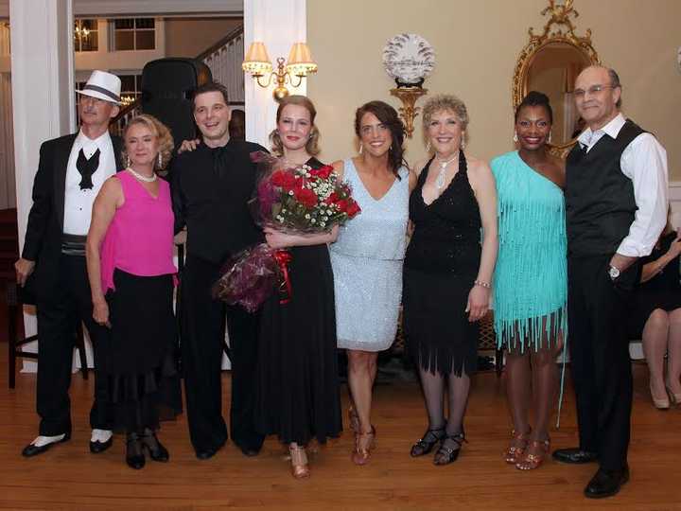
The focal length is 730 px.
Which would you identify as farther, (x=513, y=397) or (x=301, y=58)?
(x=301, y=58)

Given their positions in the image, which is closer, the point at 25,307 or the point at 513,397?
the point at 513,397

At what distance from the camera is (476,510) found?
288 cm

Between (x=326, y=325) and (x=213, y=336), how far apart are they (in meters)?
0.55

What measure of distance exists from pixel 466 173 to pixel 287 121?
2.61 ft

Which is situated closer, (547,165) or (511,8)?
(547,165)

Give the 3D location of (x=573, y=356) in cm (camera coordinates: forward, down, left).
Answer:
(317, 44, -101)

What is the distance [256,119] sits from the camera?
4891 mm

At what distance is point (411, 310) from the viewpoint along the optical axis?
3248 mm

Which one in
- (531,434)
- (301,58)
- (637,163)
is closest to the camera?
(637,163)

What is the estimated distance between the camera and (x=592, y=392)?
319cm

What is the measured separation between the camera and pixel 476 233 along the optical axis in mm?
3164

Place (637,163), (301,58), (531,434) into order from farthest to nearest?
(301,58) → (531,434) → (637,163)

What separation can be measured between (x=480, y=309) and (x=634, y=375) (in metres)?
2.34

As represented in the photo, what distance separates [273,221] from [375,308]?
23.4 inches

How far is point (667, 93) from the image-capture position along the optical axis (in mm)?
5250

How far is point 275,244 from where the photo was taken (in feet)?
10.0

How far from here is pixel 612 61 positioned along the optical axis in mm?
5176

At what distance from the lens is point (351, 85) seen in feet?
16.3

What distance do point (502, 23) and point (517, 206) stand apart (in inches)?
94.0

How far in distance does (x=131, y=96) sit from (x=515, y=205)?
9.39 metres

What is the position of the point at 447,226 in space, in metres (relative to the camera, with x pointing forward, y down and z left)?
(3.13, -0.12, -0.46)

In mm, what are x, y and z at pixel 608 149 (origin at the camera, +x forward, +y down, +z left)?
(2916, -421, -1070)
